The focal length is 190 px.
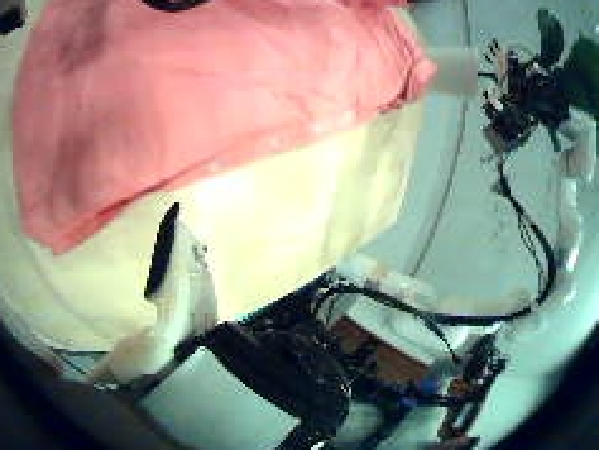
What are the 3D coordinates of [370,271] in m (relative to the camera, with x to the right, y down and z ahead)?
(0.202, 0.145, 0.562)

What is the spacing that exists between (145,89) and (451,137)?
128.9cm

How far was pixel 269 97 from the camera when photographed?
0.179m

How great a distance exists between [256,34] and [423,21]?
1406mm

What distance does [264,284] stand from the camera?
0.359 metres

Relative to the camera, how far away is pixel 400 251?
133.1cm

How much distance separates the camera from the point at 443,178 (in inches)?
37.60

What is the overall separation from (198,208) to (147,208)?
5.6cm

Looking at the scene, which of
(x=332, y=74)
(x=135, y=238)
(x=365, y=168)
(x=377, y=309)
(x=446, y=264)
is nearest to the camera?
(x=135, y=238)

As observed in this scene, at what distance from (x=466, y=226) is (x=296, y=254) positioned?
115.3cm

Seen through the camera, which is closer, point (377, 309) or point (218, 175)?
point (218, 175)

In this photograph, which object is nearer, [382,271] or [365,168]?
[365,168]

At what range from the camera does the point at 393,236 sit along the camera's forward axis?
4.358 ft

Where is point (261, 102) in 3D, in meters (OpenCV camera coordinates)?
(-0.043, -0.131, 0.177)

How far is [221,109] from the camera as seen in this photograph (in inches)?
6.14

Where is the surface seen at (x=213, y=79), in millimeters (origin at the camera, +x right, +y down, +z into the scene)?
(-84, -129, 133)

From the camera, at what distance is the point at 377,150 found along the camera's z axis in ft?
1.399

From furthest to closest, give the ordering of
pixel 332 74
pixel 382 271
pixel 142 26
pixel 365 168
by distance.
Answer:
1. pixel 382 271
2. pixel 365 168
3. pixel 332 74
4. pixel 142 26

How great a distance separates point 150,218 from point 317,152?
0.245 metres

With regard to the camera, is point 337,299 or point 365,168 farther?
point 337,299

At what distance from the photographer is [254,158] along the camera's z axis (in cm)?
21.0

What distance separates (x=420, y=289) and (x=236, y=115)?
0.573m

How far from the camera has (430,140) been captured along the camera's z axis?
0.915m
